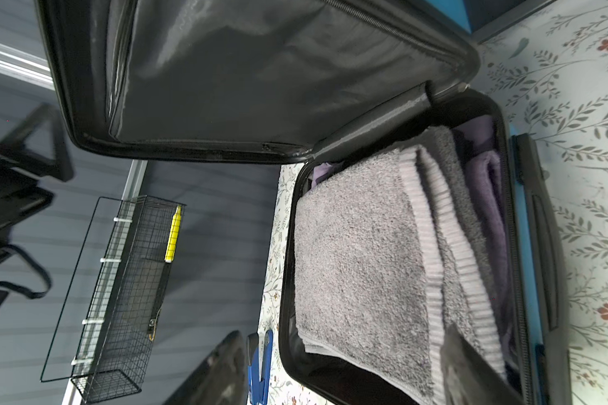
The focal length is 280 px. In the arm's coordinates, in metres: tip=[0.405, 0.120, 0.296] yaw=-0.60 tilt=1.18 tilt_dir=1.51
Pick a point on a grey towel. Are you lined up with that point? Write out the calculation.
Grey towel: at (374, 258)
Going straight down, the gripper lands at: (556, 337)
Offset right in the image ≈ -0.117 m
Offset up in the image ≈ 0.067 m
Image right, in the arm's axes = (cos(yaw), sin(yaw)) = (cos(-0.60), sin(-0.60)) = (0.825, -0.565)
Image up, in the arm's axes = (-sin(yaw), cos(yaw)) = (0.565, 0.825)
Move = offset right * image right + offset up * image up = -0.117 * (0.825, -0.565) + 0.067 * (0.565, 0.825) = (-0.059, 0.121) m
Goal = tip + move = (0.405, 0.120) + (-0.059, 0.121) = (0.346, 0.241) m
Distance to move = sqrt((-0.059)^2 + 0.121^2) = 0.135 m
Lined up (within 0.02 m)? 0.135 >= 0.02, so no
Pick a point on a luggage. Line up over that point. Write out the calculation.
Luggage: at (271, 54)
Going straight down, the gripper lands at: (556, 337)
Offset right in the image ≈ -0.081 m
Offset up in the image ≈ 0.199 m
Image right, in the arm's axes = (cos(yaw), sin(yaw)) = (cos(-0.60), sin(-0.60)) = (0.825, -0.565)
Image up, in the arm's axes = (-sin(yaw), cos(yaw)) = (0.565, 0.825)
Move = offset right * image right + offset up * image up = -0.081 * (0.825, -0.565) + 0.199 * (0.565, 0.825) = (0.046, 0.210) m
Goal = tip + move = (0.405, 0.120) + (0.046, 0.210) = (0.451, 0.330) m
Distance to move = sqrt(0.046^2 + 0.210^2) = 0.215 m
Lined up to begin with (within 0.02 m)? 0.215 >= 0.02, so no
